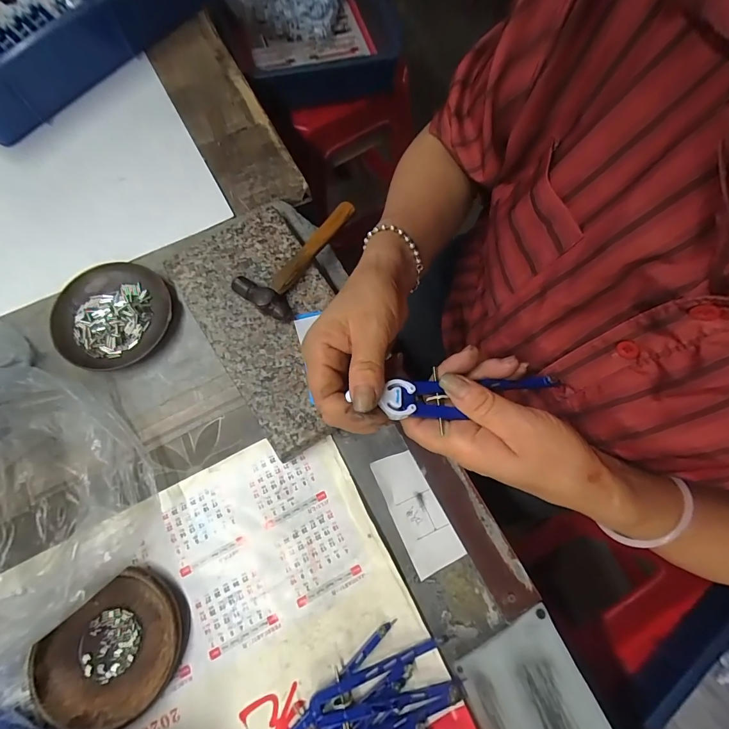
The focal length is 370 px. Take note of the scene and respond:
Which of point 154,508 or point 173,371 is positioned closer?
point 154,508

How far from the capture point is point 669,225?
0.190 metres

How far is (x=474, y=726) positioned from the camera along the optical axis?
297 millimetres

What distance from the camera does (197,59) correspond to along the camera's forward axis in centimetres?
51.5

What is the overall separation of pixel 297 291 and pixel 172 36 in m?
0.483

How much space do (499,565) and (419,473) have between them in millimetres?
105

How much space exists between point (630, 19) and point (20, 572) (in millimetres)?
587

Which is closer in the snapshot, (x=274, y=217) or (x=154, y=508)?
(x=154, y=508)

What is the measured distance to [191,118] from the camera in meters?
0.480

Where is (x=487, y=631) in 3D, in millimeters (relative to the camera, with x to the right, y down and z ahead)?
(108, 234, 322)

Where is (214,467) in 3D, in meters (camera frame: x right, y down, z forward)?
(-0.144, 0.099, 0.354)

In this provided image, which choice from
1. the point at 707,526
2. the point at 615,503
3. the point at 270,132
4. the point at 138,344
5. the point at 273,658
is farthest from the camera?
the point at 270,132

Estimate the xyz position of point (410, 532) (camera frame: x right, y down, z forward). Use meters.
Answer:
(0.043, 0.156, 0.342)

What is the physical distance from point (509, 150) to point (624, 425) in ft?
0.677

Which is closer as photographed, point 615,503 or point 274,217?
point 615,503

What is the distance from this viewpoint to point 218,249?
1.298ft

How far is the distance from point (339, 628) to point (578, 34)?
0.452 m

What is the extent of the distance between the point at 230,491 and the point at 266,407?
8.7cm

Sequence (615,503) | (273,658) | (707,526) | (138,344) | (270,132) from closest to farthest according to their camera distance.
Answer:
(615,503), (707,526), (273,658), (138,344), (270,132)

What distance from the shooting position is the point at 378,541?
33.6 cm

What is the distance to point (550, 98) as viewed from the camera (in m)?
0.234

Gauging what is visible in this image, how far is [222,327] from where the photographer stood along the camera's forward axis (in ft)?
1.211

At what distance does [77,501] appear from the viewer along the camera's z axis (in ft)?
1.126
